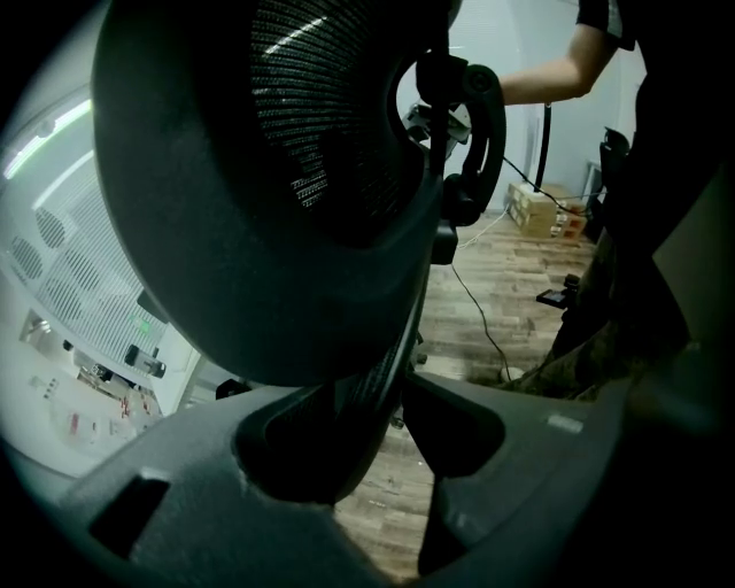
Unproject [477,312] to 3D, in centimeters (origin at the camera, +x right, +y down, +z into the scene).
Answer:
(72.2, 14.2, 102.7)

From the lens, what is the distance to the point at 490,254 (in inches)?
50.12

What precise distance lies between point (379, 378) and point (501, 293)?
1337 millimetres

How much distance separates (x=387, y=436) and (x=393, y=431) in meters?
0.043

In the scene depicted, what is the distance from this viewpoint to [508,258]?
1191 mm

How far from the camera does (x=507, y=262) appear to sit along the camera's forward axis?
1.180 metres

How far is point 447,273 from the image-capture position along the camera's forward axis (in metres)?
1.282

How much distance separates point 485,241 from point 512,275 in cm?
42.6

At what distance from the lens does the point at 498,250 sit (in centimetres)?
126.5

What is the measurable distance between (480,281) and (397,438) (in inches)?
45.36

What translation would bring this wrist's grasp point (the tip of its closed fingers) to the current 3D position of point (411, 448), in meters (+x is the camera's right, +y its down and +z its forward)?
(0.213, 0.734, 0.568)

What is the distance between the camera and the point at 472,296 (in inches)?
43.43

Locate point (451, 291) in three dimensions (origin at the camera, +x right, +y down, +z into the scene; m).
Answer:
(0.610, -0.002, 1.180)

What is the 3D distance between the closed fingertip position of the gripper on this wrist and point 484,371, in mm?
1033

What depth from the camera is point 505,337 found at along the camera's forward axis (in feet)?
2.879

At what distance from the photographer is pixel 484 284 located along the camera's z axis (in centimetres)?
113.1

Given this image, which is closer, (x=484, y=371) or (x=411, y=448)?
(x=411, y=448)

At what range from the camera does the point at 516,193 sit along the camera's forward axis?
3.991 ft

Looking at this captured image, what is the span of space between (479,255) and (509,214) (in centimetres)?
85.5

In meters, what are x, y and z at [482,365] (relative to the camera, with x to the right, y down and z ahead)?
(0.654, 0.422, 0.833)

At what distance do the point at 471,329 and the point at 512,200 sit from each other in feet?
4.864
